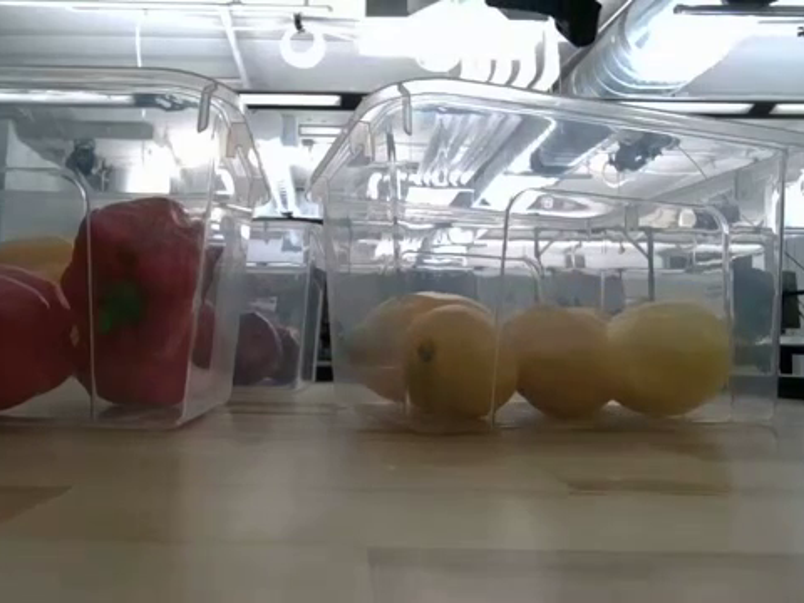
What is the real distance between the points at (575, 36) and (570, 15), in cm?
2.1
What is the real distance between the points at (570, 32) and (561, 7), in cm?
4.2
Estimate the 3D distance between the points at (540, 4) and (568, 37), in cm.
5.1
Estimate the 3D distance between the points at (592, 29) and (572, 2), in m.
0.035
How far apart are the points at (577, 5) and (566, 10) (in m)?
0.026
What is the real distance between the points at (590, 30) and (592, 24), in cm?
0.6
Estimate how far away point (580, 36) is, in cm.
49.9
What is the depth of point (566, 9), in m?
0.483
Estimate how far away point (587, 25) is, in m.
0.493
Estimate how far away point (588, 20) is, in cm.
49.0
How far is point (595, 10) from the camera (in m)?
0.484
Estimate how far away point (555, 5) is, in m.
0.482
